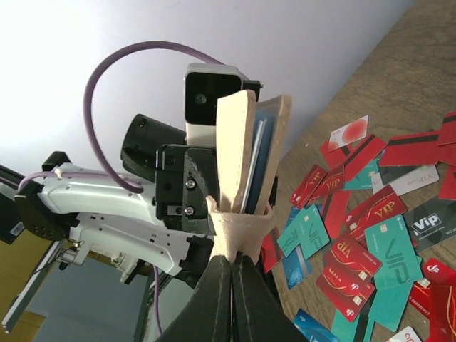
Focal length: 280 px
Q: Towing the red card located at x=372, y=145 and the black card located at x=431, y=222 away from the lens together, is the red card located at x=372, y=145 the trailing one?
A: No
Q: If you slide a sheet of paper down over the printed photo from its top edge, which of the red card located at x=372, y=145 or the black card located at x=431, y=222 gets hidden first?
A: The red card
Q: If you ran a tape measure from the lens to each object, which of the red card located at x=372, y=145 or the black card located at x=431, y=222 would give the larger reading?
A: The red card
